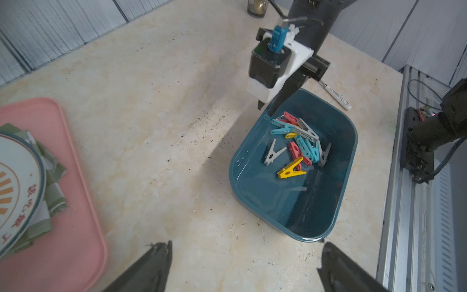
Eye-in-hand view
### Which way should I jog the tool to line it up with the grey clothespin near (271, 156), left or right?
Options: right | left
right

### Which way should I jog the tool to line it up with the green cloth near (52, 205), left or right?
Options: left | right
left

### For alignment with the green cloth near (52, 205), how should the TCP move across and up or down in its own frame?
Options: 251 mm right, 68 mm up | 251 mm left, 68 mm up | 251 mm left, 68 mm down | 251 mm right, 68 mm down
251 mm left, 68 mm down

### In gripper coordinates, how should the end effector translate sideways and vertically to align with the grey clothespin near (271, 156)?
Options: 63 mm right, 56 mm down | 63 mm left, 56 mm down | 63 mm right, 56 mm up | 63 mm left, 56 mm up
63 mm right, 56 mm down

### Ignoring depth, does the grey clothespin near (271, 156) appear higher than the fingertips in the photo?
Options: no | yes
yes

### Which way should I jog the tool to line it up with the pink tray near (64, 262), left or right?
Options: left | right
left

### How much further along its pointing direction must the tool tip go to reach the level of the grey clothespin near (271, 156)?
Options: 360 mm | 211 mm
211 mm

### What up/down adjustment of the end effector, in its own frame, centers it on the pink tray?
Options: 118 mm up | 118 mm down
118 mm down

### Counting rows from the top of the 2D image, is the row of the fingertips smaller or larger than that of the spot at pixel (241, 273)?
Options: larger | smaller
smaller

